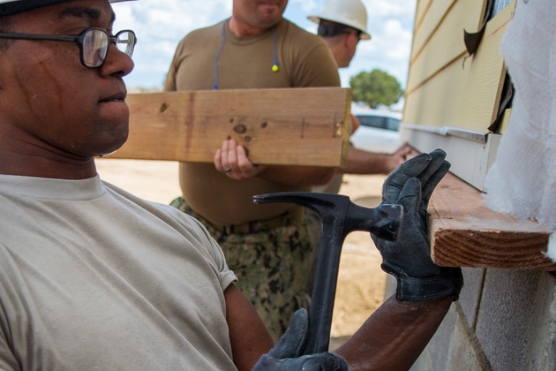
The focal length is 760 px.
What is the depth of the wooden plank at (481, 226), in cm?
99.1
